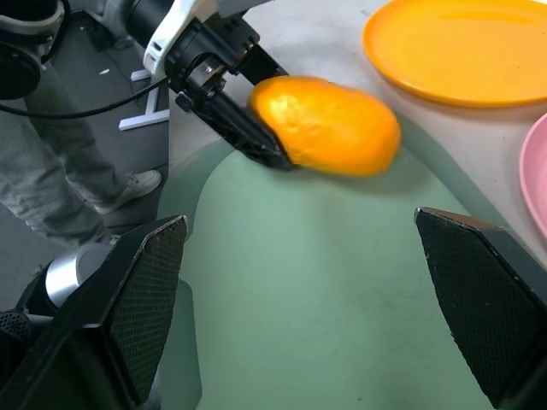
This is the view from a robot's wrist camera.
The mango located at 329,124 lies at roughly 20.1 centimetres from the camera.
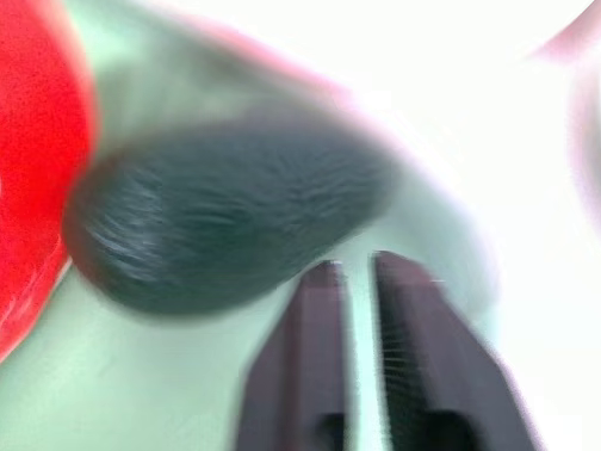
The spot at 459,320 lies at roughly 6.9 centimetres from the camera.
